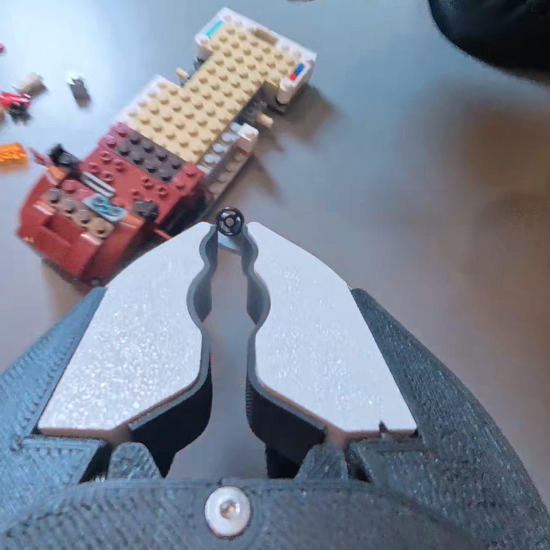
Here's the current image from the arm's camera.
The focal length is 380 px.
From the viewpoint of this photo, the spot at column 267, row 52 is 0.210 metres away.
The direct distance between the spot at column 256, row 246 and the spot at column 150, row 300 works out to 0.037 metres.
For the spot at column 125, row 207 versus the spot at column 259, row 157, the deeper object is the spot at column 259, row 157.
